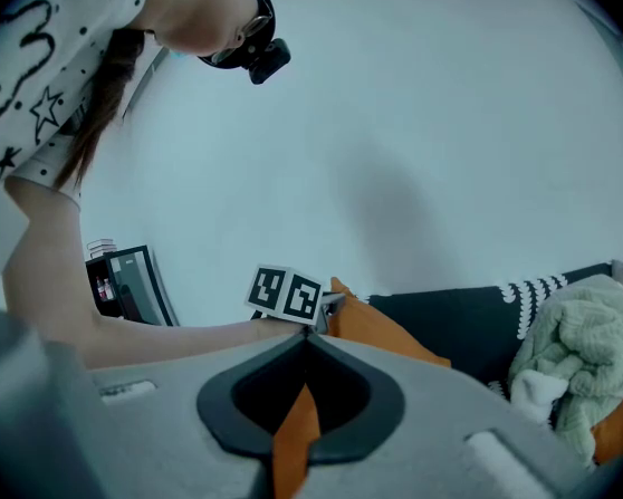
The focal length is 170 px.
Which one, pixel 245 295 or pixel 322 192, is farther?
pixel 245 295

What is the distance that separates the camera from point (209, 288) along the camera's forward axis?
874mm

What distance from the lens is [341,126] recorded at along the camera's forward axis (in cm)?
45.0

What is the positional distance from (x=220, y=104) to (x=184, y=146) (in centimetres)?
33.5

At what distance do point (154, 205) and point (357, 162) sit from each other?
4.610 feet

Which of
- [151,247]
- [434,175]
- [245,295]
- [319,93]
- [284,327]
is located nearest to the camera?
[284,327]

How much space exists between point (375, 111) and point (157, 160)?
4.491 feet

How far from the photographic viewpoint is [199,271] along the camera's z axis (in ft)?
2.879

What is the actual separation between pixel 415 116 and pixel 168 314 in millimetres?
2005

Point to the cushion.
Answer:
[389,329]

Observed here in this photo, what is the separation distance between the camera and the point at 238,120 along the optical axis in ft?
1.868

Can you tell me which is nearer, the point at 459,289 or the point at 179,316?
the point at 459,289

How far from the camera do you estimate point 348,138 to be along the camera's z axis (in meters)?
0.453

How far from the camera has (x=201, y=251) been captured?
32.49 inches

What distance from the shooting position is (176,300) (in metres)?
1.112

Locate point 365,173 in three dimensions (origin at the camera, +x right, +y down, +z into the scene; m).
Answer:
(0.159, -0.222, 0.462)

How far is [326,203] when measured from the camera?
20.72 inches

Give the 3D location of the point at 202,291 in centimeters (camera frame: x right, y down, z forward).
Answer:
(-66.7, 26.1, 91.2)
